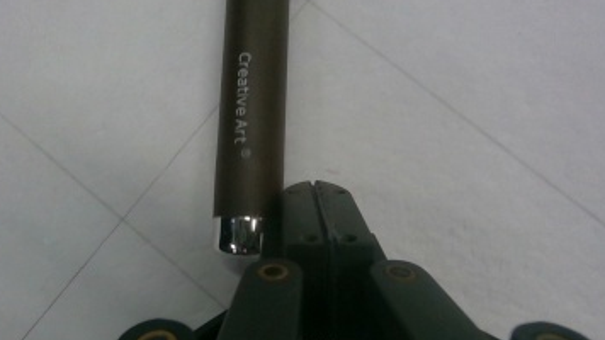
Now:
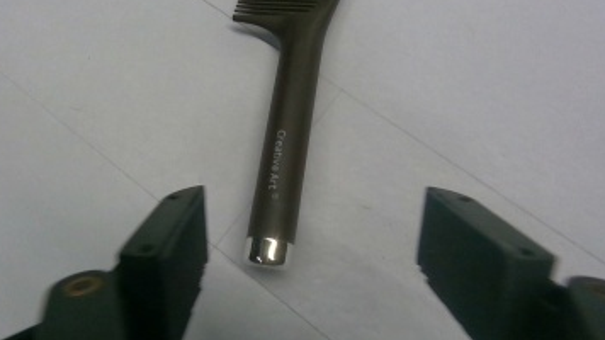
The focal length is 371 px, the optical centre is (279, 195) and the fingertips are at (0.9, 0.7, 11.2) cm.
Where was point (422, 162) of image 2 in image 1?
[414, 109]
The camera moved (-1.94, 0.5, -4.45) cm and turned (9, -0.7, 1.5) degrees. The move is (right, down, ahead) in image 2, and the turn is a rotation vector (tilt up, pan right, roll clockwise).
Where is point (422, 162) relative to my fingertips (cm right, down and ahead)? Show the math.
In image 1: (414, 109)
Lens distortion: small
With the camera's turn undone = (414, 109) rotated by (-9, 0.7, -1.5) degrees = (414, 165)
Parallax in x = 414 − 422 = -8 px, too small to triangulate
Estimated depth ≈ 16.4 cm
Right of the camera = (x − centre x) × depth ÷ focal length = (422 − 279) × 16.4 ÷ 371 = 6.3 cm
Down from the camera = (y − centre y) × depth ÷ focal length = (162 − 195) × 16.4 ÷ 371 = -1.5 cm
From the fingertips = (right, down, depth) − fingertips = (6.3, -1.5, 16.4) − (0.9, 0.7, 11.2) = (5.4, -2.2, 5.2) cm
If I closed now, would that point be between the fingertips? no
